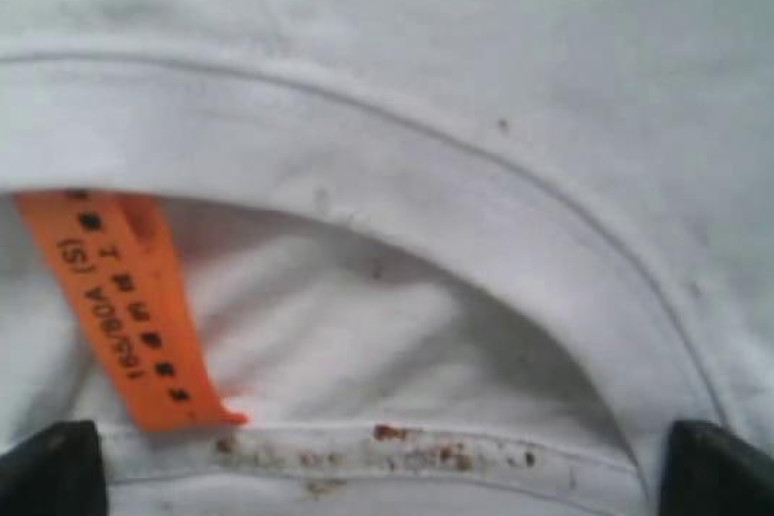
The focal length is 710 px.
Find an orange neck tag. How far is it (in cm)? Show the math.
Position in the image: (128, 308)
Endpoints: (80, 191), (202, 426)
Apparent span = sqrt((202 - 80)^2 + (426 - 191)^2) = 265 px
True span ≈ 4.0 cm
Depth = focal length * true span / apparent span = 710 * 4.0 / 265 = 10.7 cm
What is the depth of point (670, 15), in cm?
10.1
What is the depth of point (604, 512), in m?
0.125
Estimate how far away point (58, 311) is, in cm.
10.9
